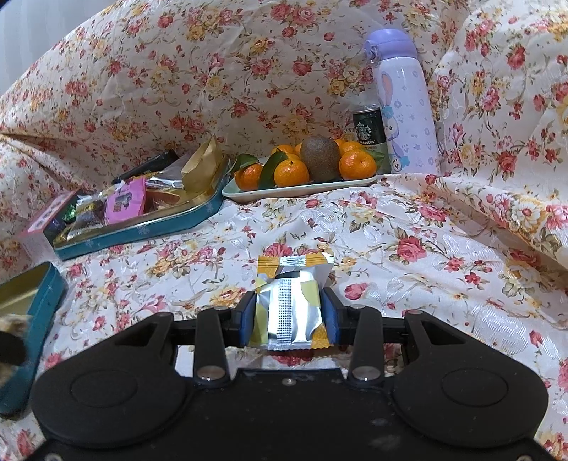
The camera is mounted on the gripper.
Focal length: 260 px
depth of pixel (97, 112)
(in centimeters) 33.3
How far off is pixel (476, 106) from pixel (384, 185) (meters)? 0.144
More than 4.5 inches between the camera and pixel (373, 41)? yes
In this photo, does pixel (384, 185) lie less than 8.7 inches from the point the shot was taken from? no
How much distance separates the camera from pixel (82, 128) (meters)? 0.347
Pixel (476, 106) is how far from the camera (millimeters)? 207
